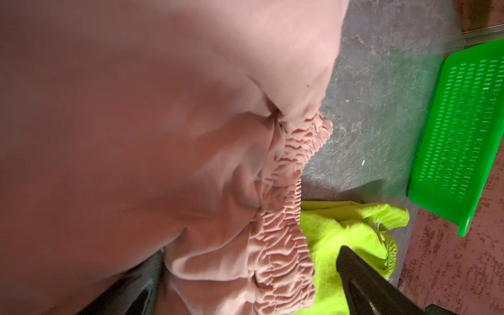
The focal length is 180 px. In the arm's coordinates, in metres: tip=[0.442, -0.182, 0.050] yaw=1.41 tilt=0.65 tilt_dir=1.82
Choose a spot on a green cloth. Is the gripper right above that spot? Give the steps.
Green cloth: pixel (335, 223)
Where the gripper would land: (248, 258)
Offset right in the picture ≈ 0.104 m
Offset up in the picture ≈ -0.024 m, after correcting for the viewing angle (in raw pixels, the point is above the landing spot)
Picture right, in the arm's axes = (cos(yaw), sin(yaw)) = (cos(1.41), sin(1.41)) = (0.160, 0.987)
Picture up, in the arm's axes = (-sin(yaw), cos(yaw)) = (-0.987, 0.160)
Move = offset right × picture right + offset up × picture up = 0.104 × (0.160, 0.987) + (-0.024) × (-0.987, 0.160) = (0.040, 0.099) m
Goal = tip + move = (0.442, -0.182) + (0.040, 0.099) = (0.482, -0.083) m
Length of the move = √(0.040² + 0.099²) = 0.107 m
Lined up (within 0.02 m)? 0.107 ≥ 0.02, so no
